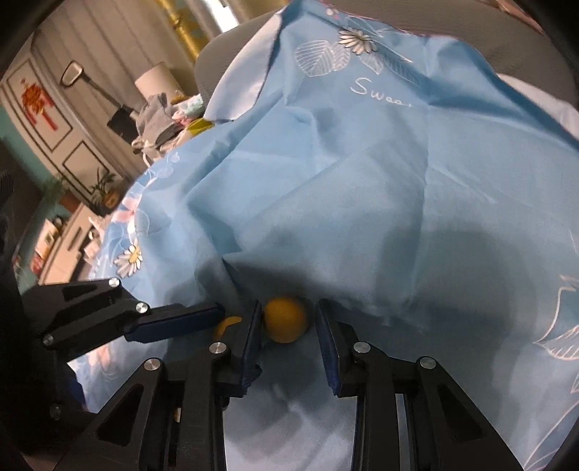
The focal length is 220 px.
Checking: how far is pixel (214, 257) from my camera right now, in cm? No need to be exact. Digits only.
13
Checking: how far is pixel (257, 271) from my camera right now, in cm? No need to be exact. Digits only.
13
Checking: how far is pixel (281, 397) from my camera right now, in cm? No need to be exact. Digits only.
11
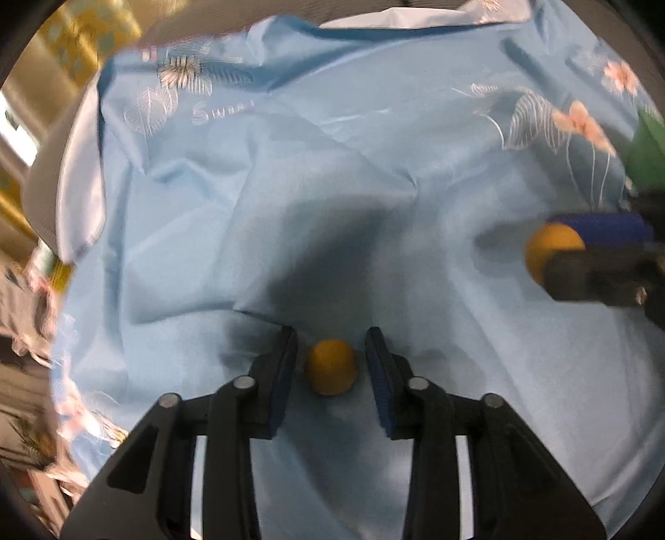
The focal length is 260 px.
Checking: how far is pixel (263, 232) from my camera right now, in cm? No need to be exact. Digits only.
14
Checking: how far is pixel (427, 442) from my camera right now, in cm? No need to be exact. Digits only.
5
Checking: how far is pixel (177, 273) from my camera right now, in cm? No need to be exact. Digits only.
16
